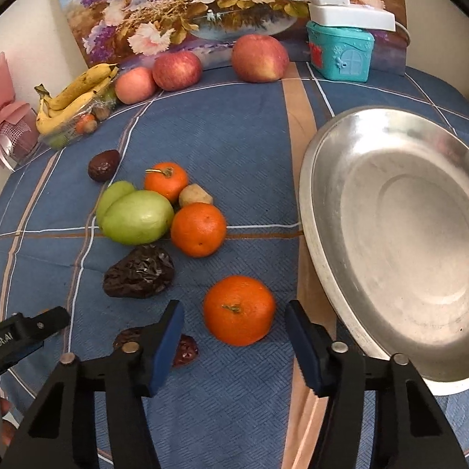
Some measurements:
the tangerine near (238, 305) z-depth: 10.4 cm
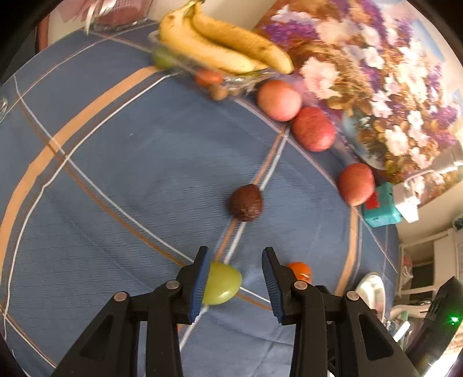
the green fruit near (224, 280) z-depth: 13.0 cm
